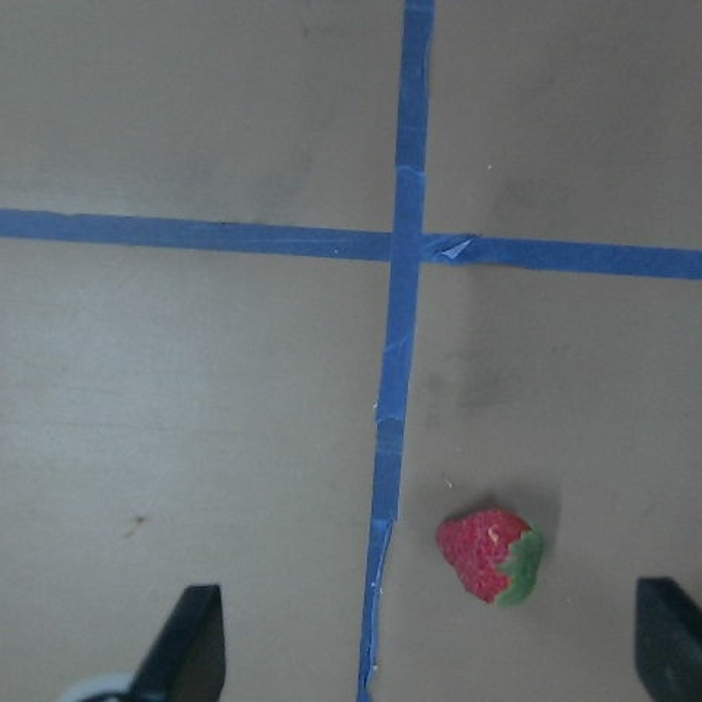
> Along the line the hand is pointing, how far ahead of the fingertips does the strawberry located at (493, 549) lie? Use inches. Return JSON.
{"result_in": 2.7}
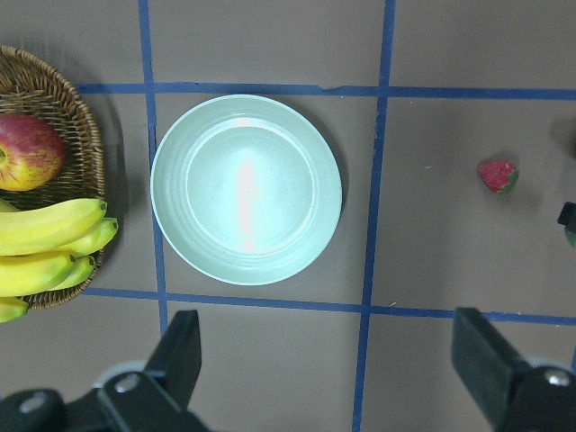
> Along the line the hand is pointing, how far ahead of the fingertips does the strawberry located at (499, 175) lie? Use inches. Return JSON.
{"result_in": 10.1}
